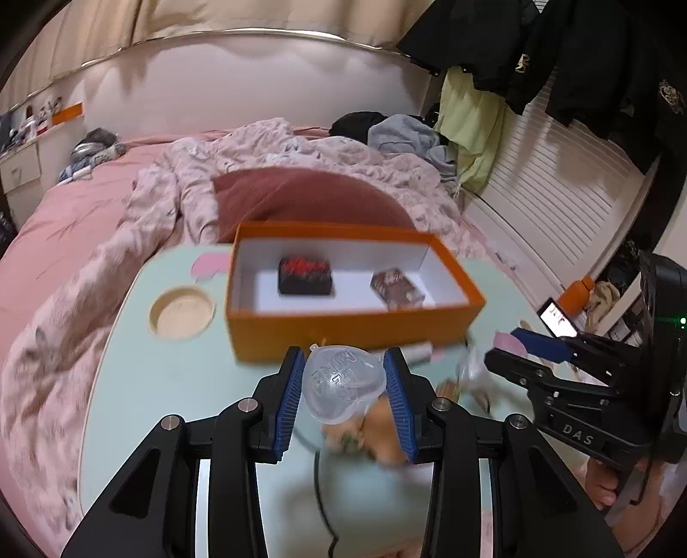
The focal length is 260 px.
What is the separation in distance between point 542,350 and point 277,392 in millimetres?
201

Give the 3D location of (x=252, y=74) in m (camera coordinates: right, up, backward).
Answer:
(-0.410, 0.983, -0.870)

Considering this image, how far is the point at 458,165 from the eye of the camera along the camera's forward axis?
36.39 inches

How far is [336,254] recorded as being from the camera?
312 mm

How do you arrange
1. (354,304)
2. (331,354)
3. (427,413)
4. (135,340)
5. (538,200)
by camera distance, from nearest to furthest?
(427,413) < (331,354) < (135,340) < (354,304) < (538,200)

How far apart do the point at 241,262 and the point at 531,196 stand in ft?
2.955

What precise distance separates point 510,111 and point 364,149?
2.104 ft

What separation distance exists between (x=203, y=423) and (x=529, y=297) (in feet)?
3.002

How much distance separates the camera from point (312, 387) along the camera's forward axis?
0.388 ft

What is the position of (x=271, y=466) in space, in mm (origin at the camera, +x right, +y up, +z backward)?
(-52, -132, -157)

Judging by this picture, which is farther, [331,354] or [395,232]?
[395,232]

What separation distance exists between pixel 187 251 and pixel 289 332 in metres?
0.218

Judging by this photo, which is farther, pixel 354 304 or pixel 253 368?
pixel 354 304

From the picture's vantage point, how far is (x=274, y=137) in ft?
2.505

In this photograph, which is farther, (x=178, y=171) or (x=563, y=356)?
(x=178, y=171)

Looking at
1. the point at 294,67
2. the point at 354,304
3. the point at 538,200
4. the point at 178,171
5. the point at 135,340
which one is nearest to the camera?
the point at 135,340

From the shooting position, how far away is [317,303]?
28.5 cm

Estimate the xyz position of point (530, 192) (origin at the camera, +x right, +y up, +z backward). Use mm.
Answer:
(644, 326, -688)

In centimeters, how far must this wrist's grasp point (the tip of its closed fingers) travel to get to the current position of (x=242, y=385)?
12.0

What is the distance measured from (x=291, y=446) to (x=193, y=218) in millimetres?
490

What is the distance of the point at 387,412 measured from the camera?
183mm

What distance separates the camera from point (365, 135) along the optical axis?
106.9 cm

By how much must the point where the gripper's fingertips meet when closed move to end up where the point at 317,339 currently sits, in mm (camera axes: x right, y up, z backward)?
(-19, -7, -79)

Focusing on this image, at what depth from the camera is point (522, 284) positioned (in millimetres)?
739

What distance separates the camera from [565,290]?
0.593 metres

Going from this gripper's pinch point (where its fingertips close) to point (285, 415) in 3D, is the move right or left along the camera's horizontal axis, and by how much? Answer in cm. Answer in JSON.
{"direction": "left", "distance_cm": 1.8}

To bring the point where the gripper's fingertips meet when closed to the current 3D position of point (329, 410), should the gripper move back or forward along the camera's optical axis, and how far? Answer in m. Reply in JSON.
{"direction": "back", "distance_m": 0.019}
